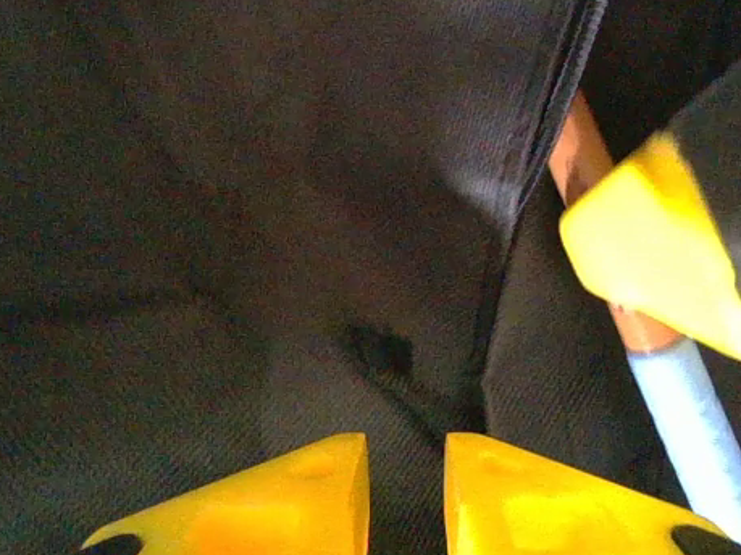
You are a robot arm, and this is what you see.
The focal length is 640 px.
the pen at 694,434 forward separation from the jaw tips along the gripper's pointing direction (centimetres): 2.1
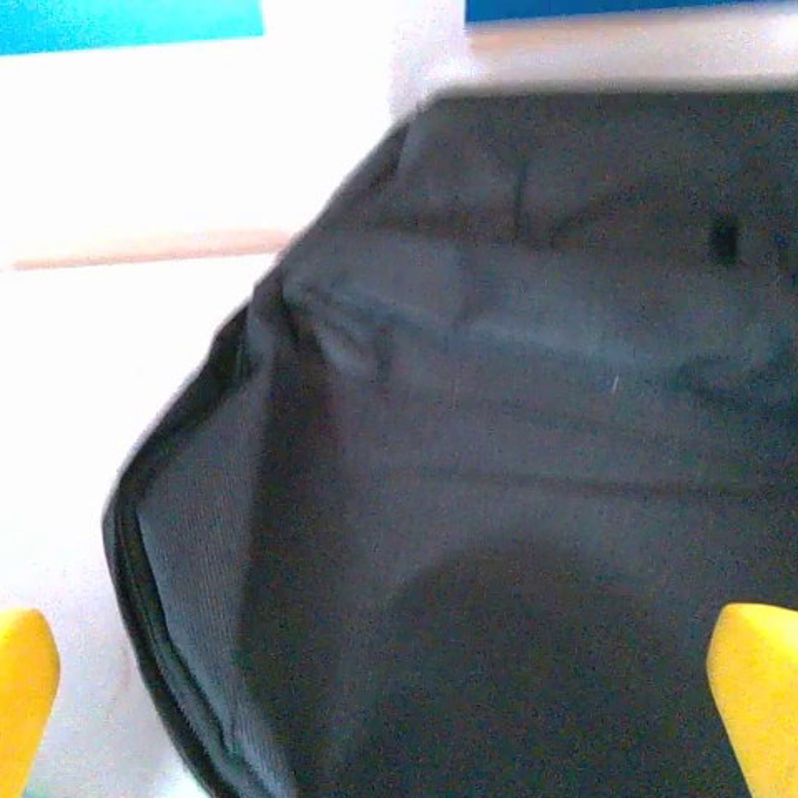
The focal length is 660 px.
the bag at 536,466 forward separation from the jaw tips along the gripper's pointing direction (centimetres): 14.1
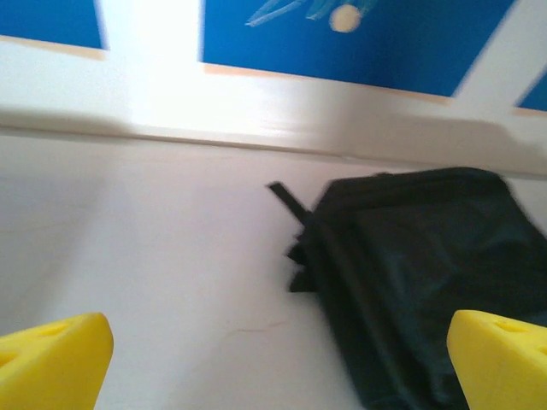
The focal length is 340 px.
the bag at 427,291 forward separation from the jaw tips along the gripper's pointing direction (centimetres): 18.0
